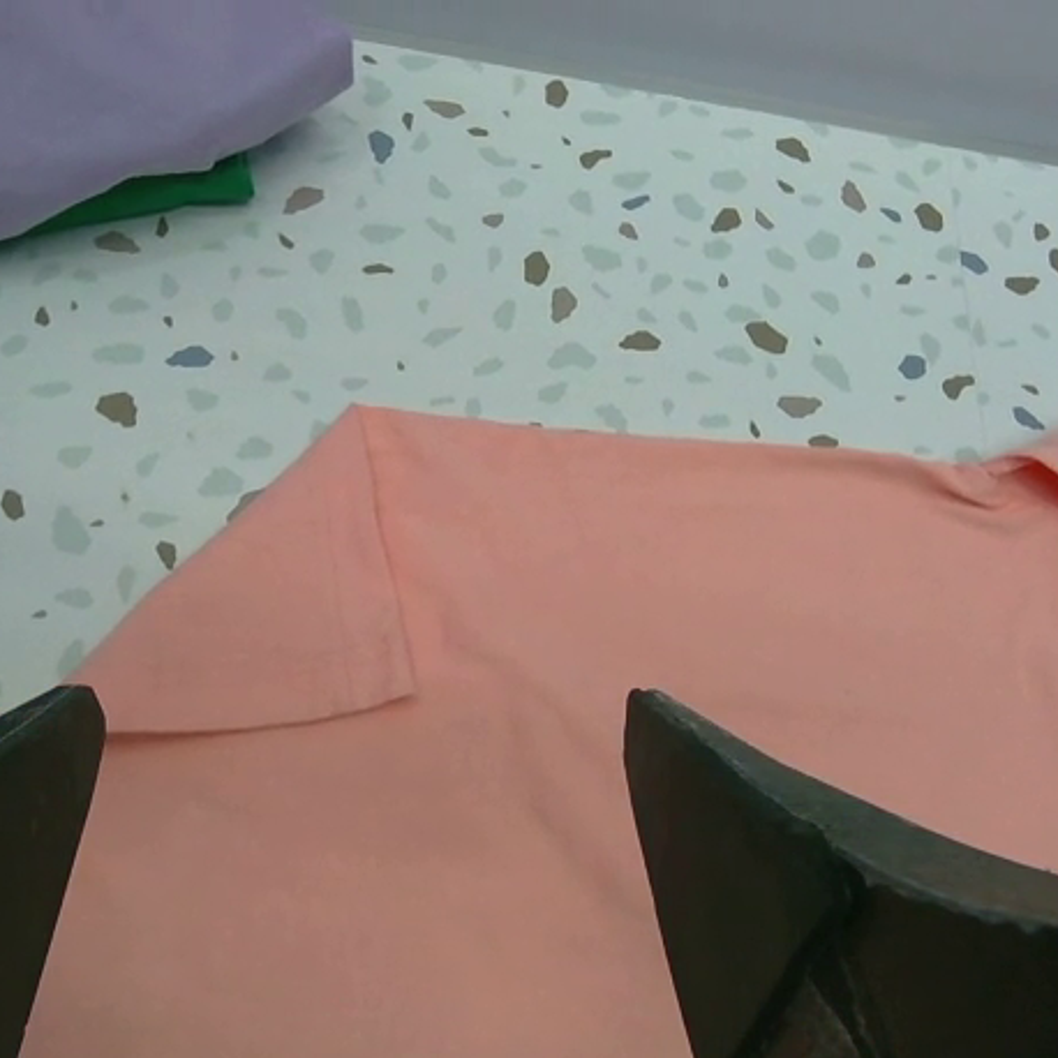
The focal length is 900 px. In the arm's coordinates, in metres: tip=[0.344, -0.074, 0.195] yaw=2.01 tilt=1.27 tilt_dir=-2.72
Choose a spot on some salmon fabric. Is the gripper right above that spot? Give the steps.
Salmon fabric: at (361, 878)
Going straight down, the gripper lands at: (347, 847)
Gap right in the picture ≈ 0.005 m
Gap up in the picture ≈ -0.010 m
Picture right, in the arm's axes = (cos(yaw), sin(yaw)) = (cos(2.01), sin(2.01)) = (-0.425, 0.905)
Picture up, in the arm's axes = (-sin(yaw), cos(yaw)) = (-0.905, -0.425)
Move = gap right × picture right + gap up × picture up = 0.005 × (-0.425, 0.905) + (-0.010) × (-0.905, -0.425) = (0.007, 0.009) m
Goal = tip + move = (0.344, -0.074) + (0.007, 0.009) = (0.351, -0.065) m
Distance to move = √(0.007² + 0.009²) = 0.011 m
Lined up (within 0.02 m)? 0.011 < 0.02, so yes
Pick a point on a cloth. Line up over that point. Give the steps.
Cloth: at (227, 183)
Going straight down, the gripper lands at: (347, 847)
Gap right in the picture ≈ -0.064 m
Gap up in the picture ≈ 0.290 m
Picture right, in the arm's axes = (cos(yaw), sin(yaw)) = (cos(2.01), sin(2.01)) = (-0.425, 0.905)
Picture up, in the arm's axes = (-sin(yaw), cos(yaw)) = (-0.905, -0.425)
Move = gap right × picture right + gap up × picture up = -0.064 × (-0.425, 0.905) + 0.290 × (-0.905, -0.425) = (-0.235, -0.181) m
Goal = tip + move = (0.344, -0.074) + (-0.235, -0.181) = (0.109, -0.255) m
Distance to move = √((-0.235)² + (-0.181)²) = 0.297 m
Lined up already (within 0.02 m)? 0.297 ≥ 0.02, so no
